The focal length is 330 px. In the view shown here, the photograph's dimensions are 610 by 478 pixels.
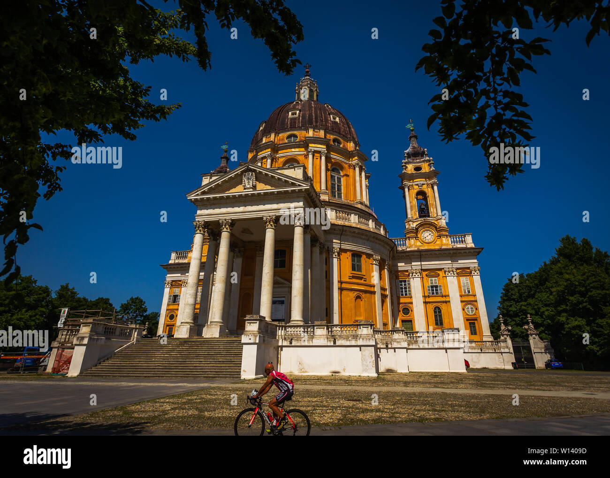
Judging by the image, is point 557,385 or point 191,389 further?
point 557,385

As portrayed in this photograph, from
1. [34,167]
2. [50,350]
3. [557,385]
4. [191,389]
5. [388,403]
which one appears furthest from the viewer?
[50,350]

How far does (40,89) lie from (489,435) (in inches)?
293

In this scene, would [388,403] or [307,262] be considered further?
[307,262]

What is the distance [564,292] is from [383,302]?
17573mm

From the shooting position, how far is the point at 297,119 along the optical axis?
1625 inches

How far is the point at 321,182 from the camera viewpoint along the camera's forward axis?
36.4 metres

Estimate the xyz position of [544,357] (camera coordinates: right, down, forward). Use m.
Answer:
(23.20, 11.50, 31.89)

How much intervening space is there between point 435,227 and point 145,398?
127 feet

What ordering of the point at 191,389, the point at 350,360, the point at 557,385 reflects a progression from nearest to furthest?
the point at 191,389 < the point at 557,385 < the point at 350,360

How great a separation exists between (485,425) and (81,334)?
65.5ft

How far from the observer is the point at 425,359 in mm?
21719

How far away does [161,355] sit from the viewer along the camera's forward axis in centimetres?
1923

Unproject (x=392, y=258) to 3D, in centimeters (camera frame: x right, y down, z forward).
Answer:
(1050, 235, 3966)

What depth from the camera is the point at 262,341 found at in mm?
17609

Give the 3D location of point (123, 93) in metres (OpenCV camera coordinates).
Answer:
(-4.48, -3.58, 8.11)

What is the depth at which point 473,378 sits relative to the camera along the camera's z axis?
17.6 m

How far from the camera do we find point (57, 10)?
4109 mm

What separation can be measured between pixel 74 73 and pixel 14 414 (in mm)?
7571

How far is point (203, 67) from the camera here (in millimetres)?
5996

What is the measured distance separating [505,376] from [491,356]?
1218cm

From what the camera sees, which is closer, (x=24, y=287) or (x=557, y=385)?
(x=557, y=385)
